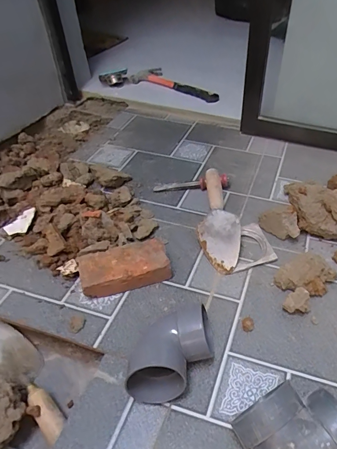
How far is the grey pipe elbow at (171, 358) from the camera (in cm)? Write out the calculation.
Opposite edges: (204, 306), (131, 396)
Physical size ≈ 16.9 cm
Size in pixels = √((204 - 131)² + (396 - 306)²) = 116 px
Focal length ≈ 340 px
Distance = focal length × physical size / size in pixels = 340 × 16.9 / 116 = 49.5 cm
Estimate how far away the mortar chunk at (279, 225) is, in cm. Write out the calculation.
Opposite edges: (258, 222), (297, 222)
Physical size ≈ 8.4 cm
Size in pixels = 297 - 258 = 39 px
Distance = focal length × physical size / size in pixels = 340 × 8.4 / 39 = 73.2 cm
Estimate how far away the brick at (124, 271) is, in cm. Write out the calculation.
Opposite edges: (80, 279), (168, 257)
Physical size ≈ 16.8 cm
Size in pixels = √((168 - 80)² + (279 - 257)²) = 91 px
Distance = focal length × physical size / size in pixels = 340 × 16.8 / 91 = 62.8 cm
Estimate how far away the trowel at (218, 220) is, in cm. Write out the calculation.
Opposite edges: (218, 172), (218, 271)
Physical size ≈ 21.2 cm
Size in pixels = 271 - 172 = 99 px
Distance = focal length × physical size / size in pixels = 340 × 21.2 / 99 = 72.8 cm
